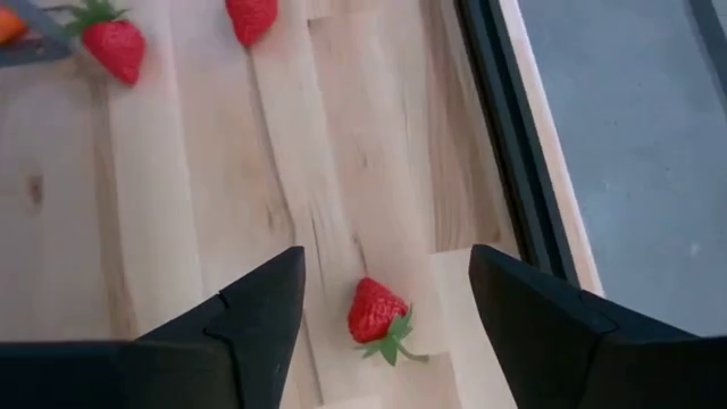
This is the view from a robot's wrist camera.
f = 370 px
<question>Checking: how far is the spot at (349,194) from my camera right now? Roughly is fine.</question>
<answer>0.22m.</answer>
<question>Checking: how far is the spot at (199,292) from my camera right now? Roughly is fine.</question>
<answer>0.21m.</answer>
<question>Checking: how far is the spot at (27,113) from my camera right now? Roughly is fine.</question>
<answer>0.23m.</answer>
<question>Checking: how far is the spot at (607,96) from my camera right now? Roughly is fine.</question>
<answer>1.17m.</answer>
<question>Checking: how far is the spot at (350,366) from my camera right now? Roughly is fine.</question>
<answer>0.21m.</answer>
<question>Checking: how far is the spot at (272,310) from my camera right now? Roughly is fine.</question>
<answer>0.08m.</answer>
